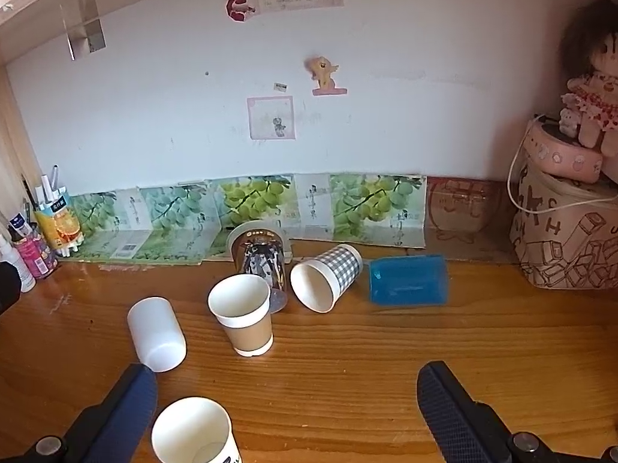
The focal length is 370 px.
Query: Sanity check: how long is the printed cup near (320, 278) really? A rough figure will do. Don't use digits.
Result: Four inches
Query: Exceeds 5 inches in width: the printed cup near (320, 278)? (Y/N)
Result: N
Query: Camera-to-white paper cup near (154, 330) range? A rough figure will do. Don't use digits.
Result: Seventeen inches
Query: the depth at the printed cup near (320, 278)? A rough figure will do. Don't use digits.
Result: Eighteen inches
